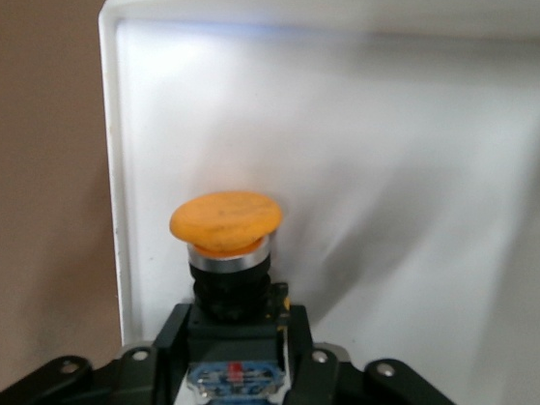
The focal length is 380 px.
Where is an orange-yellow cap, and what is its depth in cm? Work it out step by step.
Position in the image: (224, 223)
Endpoints: (171, 231), (282, 216)
Apparent span = √((282 - 171)² + (231 - 216)²) = 112 px
Physical span ≈ 4.0 cm
Distance = focal length × physical span / apparent span = 380 × 4.0 / 112 = 13.6 cm
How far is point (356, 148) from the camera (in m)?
0.153
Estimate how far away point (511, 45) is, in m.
0.137
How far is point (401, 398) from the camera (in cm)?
9.6
